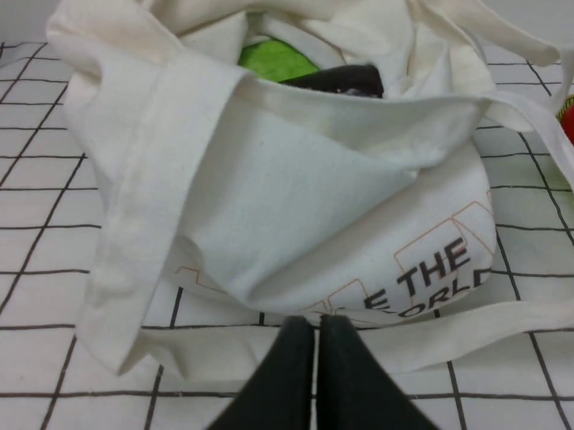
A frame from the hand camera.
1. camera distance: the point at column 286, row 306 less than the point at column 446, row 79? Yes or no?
yes
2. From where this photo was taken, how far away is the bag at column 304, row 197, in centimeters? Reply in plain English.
Looks like 19.3 cm.
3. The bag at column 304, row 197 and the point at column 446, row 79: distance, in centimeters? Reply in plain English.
roughly 10.6 cm
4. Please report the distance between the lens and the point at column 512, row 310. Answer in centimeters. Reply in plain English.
About 25.1 cm from the camera.
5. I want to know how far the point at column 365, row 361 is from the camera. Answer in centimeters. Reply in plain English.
The depth is 9.2 cm.
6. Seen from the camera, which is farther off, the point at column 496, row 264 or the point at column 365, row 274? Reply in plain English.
It would be the point at column 496, row 264.
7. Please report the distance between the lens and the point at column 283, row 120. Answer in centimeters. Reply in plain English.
It's roughly 18.9 cm from the lens.
